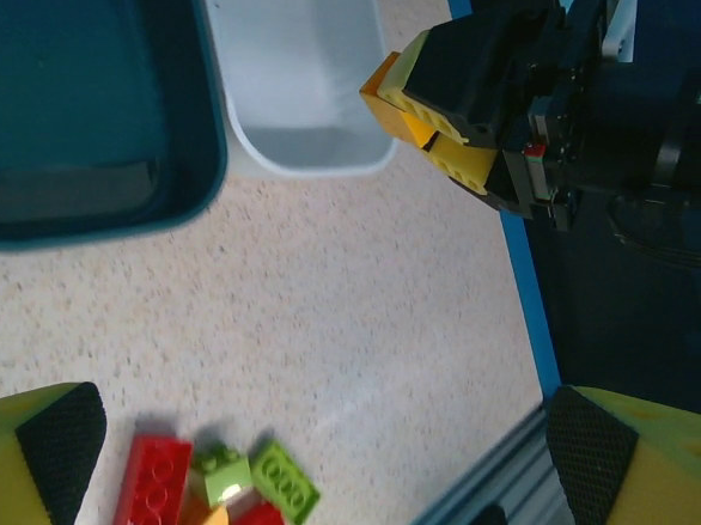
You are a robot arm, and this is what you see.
Measuring the red lego at x=159, y=459's sideways offset from the gripper along the camera's right-to-left axis, is it positive or negative? Answer: positive
Which way would a fan aimed from the green lego at x=282, y=482 at the red lego at x=159, y=459 push the air, right or left as seen by the camera? Answer: left
